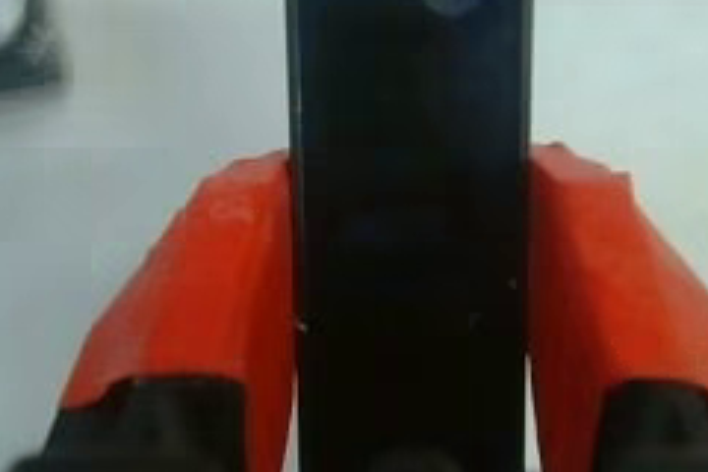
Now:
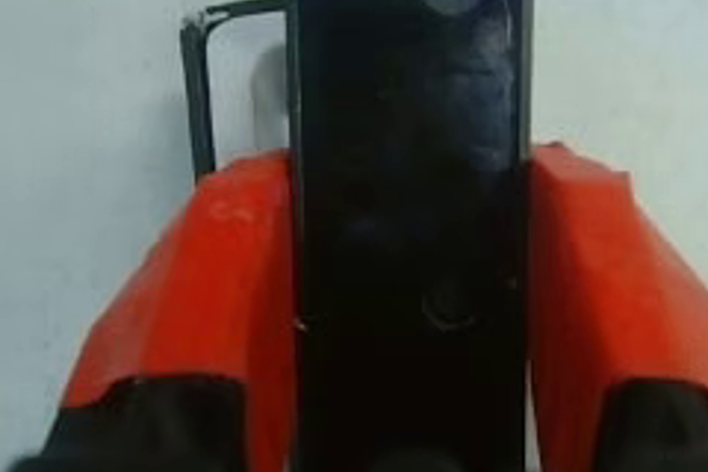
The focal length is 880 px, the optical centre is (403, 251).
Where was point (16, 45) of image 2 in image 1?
out of view
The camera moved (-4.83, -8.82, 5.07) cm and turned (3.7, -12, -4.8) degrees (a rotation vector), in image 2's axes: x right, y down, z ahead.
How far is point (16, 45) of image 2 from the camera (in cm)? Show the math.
In image 1: out of view, so can't triangulate
Estimated depth: about 15.9 cm
